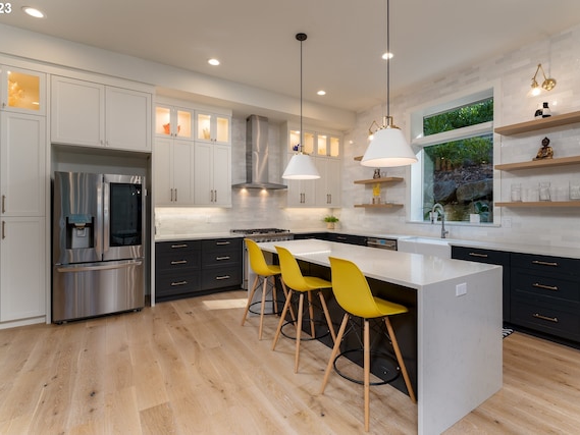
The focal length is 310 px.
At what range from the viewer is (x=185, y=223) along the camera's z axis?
16.0 feet

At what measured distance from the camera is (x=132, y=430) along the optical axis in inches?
68.7

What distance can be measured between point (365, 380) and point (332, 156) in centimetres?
479

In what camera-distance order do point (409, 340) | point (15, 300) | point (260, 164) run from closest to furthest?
1. point (409, 340)
2. point (15, 300)
3. point (260, 164)

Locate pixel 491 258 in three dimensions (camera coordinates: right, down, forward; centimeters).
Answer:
(212, 43, 323)

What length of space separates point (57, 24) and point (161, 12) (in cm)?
115

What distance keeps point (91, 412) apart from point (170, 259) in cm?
239

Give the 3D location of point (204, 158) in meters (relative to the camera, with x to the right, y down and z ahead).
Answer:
(-1.31, -0.90, 4.70)

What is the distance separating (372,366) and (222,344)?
4.44 feet

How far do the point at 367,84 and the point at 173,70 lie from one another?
8.97ft

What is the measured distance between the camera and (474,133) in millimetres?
4136

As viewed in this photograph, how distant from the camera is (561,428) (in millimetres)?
1741

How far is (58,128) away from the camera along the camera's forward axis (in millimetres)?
3414

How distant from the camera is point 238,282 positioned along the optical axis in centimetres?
471

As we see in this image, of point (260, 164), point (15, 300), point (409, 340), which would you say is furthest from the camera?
point (260, 164)

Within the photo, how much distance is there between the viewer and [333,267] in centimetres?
202

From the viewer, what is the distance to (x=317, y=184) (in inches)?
231

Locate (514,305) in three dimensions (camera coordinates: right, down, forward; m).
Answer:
(2.24, 0.87, 3.07)

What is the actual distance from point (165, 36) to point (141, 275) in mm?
2762

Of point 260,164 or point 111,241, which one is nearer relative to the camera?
point 111,241

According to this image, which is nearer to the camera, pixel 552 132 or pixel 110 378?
pixel 110 378

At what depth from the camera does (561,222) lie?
3234 millimetres

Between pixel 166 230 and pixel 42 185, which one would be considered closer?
pixel 42 185
